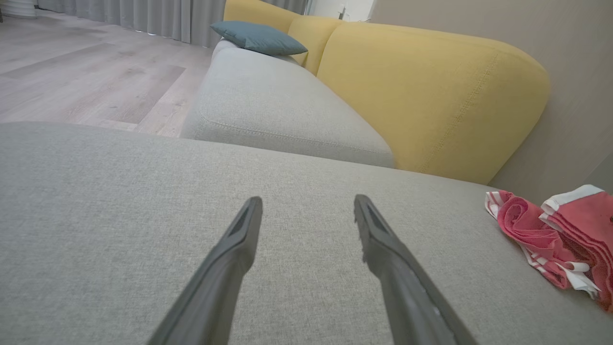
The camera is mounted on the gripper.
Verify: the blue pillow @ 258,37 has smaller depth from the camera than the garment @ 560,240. nope
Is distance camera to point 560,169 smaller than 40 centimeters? nope
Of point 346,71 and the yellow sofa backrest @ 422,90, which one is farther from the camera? point 346,71
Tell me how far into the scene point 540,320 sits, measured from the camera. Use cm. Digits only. 21.8
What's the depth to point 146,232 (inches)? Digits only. 7.1
